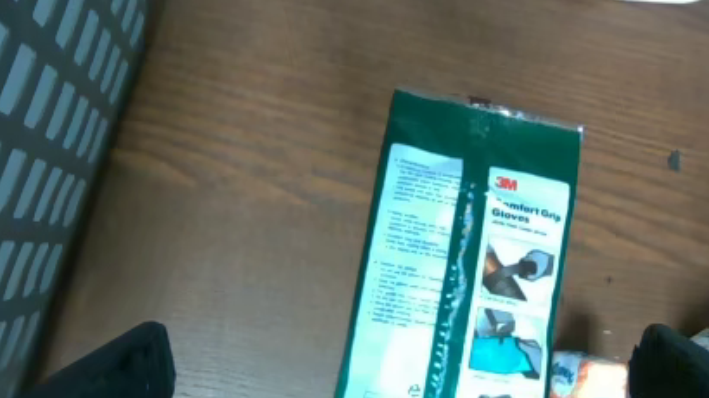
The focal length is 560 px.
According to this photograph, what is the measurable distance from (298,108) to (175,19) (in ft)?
0.347

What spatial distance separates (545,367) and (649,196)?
148 millimetres

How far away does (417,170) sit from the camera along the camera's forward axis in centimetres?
38.0

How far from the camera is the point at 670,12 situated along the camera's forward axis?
1.376 ft

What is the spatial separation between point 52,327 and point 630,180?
0.397 m

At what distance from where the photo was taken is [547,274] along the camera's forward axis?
374 millimetres

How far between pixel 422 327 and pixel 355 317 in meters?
0.043

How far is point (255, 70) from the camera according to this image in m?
0.390

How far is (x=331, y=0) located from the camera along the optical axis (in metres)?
0.400

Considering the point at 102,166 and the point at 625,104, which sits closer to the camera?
the point at 102,166

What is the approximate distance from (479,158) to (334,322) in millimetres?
147

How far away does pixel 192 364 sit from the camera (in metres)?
0.363

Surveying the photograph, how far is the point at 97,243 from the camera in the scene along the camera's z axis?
368mm

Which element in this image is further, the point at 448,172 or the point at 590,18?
the point at 590,18

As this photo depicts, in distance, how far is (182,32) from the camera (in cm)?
39.1

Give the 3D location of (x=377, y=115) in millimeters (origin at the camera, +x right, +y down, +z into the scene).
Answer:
(17, -59, 391)

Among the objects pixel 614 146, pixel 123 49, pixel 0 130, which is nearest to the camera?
pixel 0 130

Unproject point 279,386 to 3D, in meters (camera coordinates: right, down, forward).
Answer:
(-0.046, 0.116, 0.364)

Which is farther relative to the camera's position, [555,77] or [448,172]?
[555,77]

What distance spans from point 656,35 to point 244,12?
31.5 cm

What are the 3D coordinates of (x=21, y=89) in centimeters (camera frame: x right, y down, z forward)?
(-12.6, -4.2, 22.0)

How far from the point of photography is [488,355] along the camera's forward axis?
35.8 centimetres

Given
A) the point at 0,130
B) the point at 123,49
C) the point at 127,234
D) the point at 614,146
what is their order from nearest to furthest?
the point at 0,130
the point at 123,49
the point at 127,234
the point at 614,146
